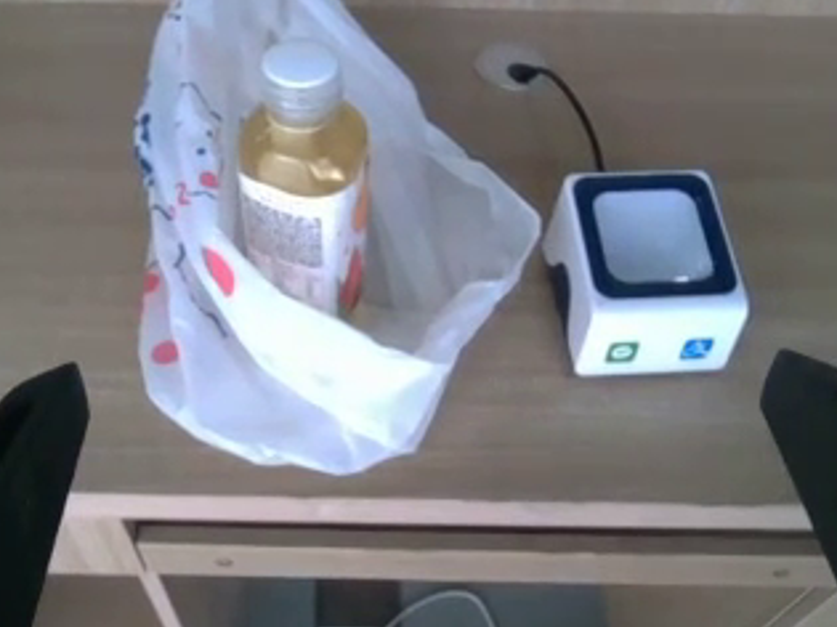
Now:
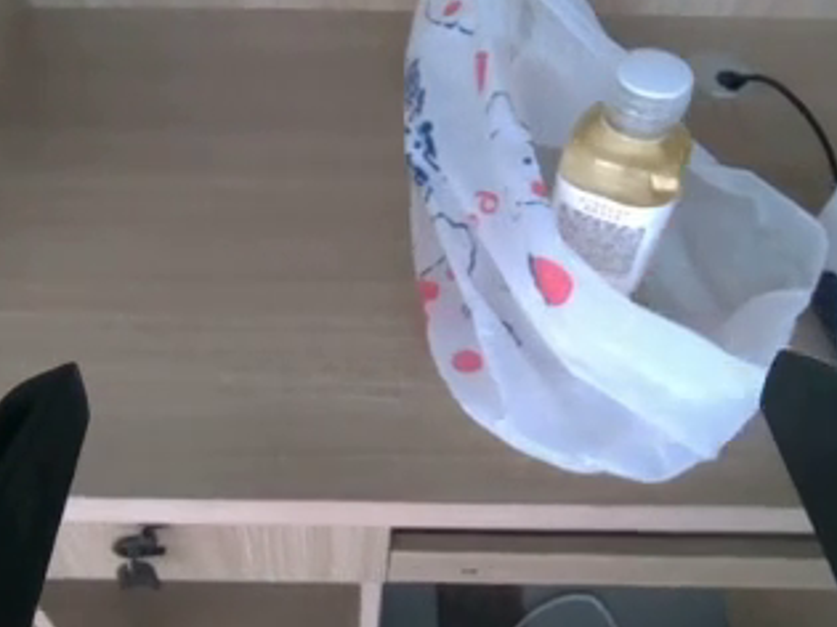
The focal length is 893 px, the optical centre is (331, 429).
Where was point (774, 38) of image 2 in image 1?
[576, 31]
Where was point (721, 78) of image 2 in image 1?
[511, 71]
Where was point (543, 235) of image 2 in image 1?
[207, 225]
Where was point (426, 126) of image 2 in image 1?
[146, 117]
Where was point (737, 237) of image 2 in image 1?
[472, 229]
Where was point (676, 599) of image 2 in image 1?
[556, 595]
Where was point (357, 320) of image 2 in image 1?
[94, 312]
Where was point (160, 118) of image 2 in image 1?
out of view
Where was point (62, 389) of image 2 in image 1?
on the gripper
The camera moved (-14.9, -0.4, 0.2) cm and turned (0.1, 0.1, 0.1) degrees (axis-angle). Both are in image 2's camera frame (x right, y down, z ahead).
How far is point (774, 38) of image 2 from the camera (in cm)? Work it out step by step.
In image 1: (576, 31)
Lens distortion: small
With the camera's turn undone = (576, 31) rotated by (-0.1, -0.1, -0.1) degrees = (573, 33)
Parallax in x = 573 − 774 = -201 px
Pixels from centre = 573 − 331 = 242 px
Depth = (focal length × move right − pixels from centre × move ahead) / parallax = (893 × (-14.9) − 242 × 0.2) / (-201) = (-13305.7 − 48.4) / (-201) = -13354.1 / (-201) = 66.4 cm
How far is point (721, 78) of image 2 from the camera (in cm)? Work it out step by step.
In image 1: (511, 71)
Lens distortion: small
With the camera's turn undone = (511, 71) rotated by (-0.1, -0.1, -0.1) degrees = (509, 73)
Parallax in x = 509 − 721 = -212 px
Pixels from centre = 509 − 331 = 178 px
Depth = (focal length × move right − pixels from centre × move ahead) / parallax = (893 × (-14.9) − 178 × 0.2) / (-212) = (-13305.7 − 35.6) / (-212) = -13341.3 / (-212) = 62.9 cm
